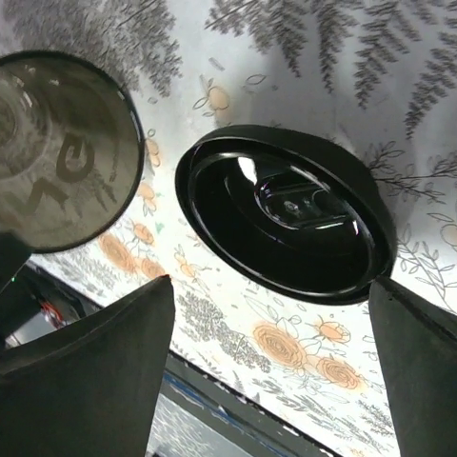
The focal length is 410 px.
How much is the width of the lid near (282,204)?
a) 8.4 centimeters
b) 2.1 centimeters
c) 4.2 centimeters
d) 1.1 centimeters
a
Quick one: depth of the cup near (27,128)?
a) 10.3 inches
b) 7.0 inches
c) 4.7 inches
b
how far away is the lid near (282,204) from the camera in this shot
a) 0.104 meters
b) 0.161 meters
b
